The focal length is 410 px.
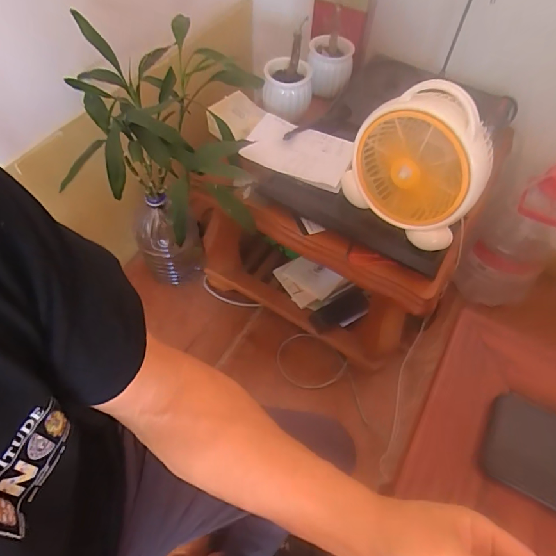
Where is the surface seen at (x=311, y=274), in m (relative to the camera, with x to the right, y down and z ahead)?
(0.090, -0.009, 1.091)

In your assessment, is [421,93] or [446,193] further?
[446,193]

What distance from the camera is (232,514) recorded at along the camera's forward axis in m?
0.56

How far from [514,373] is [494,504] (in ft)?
0.46

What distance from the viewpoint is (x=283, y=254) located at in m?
1.16

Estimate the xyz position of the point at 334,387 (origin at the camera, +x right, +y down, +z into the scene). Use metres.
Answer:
(0.150, 0.289, 1.084)

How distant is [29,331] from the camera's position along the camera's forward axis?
22.6 centimetres

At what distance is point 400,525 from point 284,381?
84.0 cm

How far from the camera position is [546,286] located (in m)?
1.33

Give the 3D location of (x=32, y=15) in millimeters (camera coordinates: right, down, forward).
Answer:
(-416, -446, 695)

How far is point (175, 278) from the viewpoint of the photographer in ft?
3.84

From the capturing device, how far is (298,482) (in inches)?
12.31

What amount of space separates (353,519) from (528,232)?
3.079 feet

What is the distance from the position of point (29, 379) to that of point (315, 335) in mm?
913

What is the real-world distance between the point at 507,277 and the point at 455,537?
1.01 metres

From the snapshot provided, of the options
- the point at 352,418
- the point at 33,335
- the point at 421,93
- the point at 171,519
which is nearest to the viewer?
the point at 33,335

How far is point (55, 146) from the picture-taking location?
0.84 meters

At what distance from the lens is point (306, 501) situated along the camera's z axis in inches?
12.12

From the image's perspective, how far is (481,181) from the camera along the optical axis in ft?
2.00

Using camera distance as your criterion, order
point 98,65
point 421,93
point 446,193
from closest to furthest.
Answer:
point 421,93 → point 446,193 → point 98,65

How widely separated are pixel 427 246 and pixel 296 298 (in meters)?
0.47

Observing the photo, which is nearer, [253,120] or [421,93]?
[421,93]

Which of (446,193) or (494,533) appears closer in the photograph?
(494,533)
